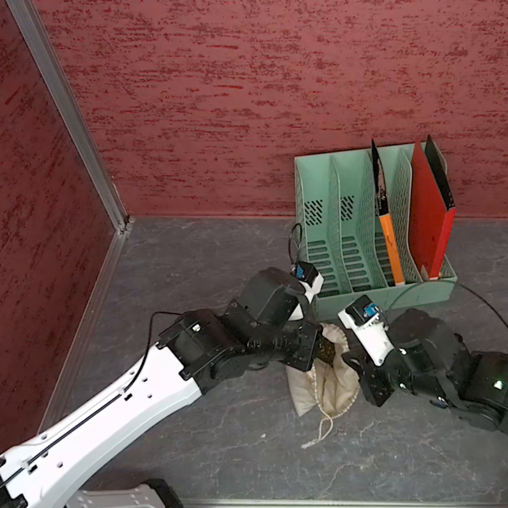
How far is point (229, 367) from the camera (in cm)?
48.6
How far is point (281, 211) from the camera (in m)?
1.259
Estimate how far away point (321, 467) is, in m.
0.829
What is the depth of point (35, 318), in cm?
89.5
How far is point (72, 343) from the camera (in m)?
1.042
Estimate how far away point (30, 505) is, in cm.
38.5
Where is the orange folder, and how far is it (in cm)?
(378, 168), 90.7 cm
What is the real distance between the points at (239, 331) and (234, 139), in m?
0.670
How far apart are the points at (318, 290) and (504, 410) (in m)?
0.292
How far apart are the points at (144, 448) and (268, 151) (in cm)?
70.7
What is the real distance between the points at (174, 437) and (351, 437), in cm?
34.5
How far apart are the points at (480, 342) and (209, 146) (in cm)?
79.3
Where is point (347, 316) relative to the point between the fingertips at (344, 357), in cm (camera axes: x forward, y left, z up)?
-9.3, 0.1, 7.7
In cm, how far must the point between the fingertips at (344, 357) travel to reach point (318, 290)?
13.1
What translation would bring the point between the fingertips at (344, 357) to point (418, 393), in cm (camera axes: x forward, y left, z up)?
-13.9, -8.6, -1.5
